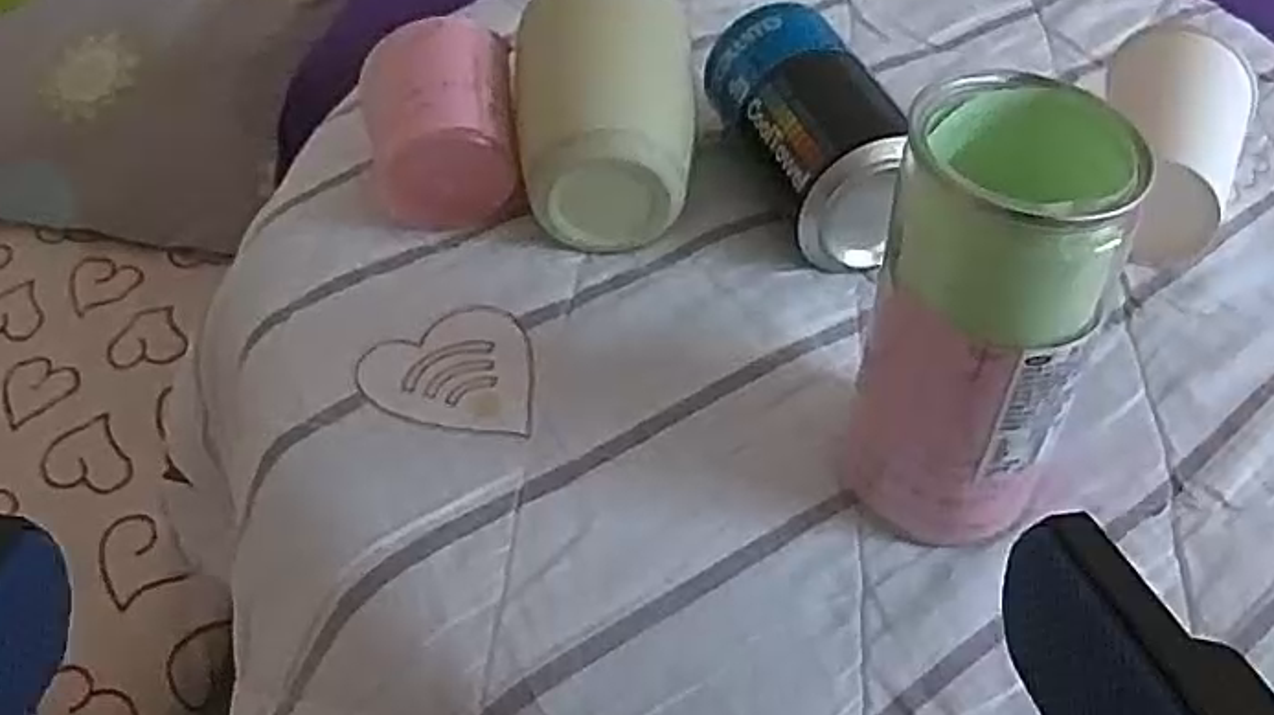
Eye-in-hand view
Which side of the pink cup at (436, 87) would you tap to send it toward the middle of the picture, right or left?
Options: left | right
left
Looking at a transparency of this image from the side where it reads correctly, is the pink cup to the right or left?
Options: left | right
left
